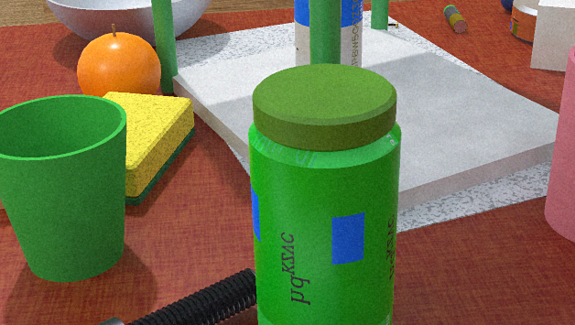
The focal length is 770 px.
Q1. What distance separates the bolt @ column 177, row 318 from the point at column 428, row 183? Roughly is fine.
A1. 200 mm.

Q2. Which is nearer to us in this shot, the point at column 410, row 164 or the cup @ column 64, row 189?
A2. The cup @ column 64, row 189.

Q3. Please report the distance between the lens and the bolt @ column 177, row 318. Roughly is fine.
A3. 386 mm.

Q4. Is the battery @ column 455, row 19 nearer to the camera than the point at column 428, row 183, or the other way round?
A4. The point at column 428, row 183.

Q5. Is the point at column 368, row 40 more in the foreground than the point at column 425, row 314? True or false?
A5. False.

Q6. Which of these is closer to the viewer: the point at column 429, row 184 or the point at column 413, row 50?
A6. The point at column 429, row 184.

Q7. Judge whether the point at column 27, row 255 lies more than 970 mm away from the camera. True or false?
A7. False.

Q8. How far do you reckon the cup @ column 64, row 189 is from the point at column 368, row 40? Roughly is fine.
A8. 404 mm.

